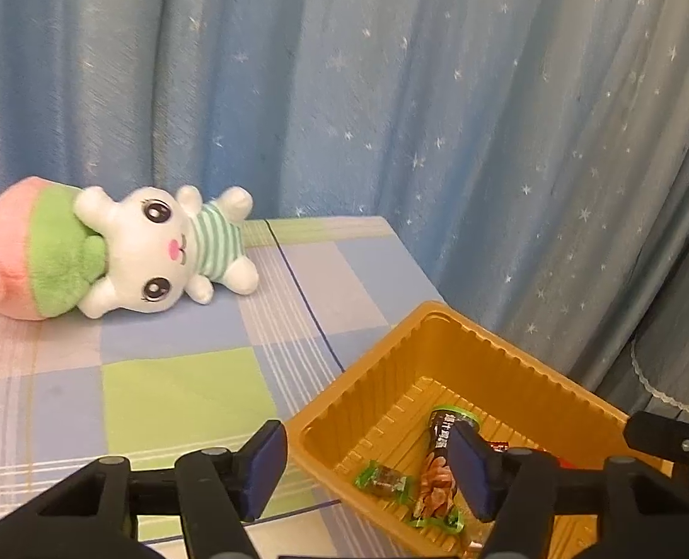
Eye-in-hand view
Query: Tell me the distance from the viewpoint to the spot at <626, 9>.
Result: 669 mm
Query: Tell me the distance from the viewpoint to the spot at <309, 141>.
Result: 650 mm
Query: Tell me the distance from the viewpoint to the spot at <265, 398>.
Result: 395 mm
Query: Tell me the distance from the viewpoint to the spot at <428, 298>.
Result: 552 mm
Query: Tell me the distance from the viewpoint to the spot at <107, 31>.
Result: 422 mm
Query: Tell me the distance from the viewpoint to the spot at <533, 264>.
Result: 1115 mm
